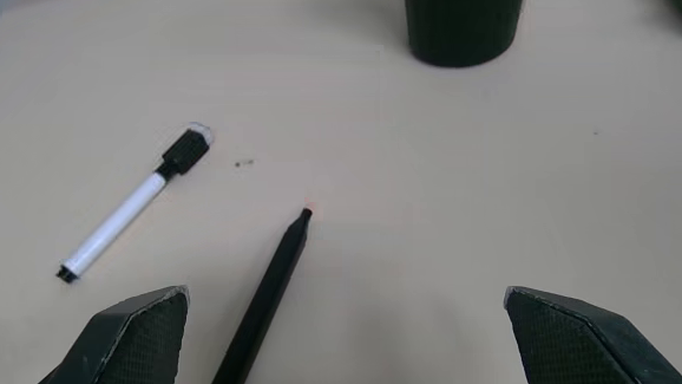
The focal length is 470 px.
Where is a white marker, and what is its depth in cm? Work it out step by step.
Position in the image: (195, 141)
Endpoints: (67, 281), (208, 127)
Apparent size = √((208 - 67)² + (281 - 127)²) = 209 px
Real size ≈ 11.2 cm
Depth = focal length × real size / apparent size = 470 × 11.2 / 209 = 25.2 cm
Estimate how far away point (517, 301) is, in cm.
10.0
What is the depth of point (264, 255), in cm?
21.1
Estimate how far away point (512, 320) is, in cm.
10.3
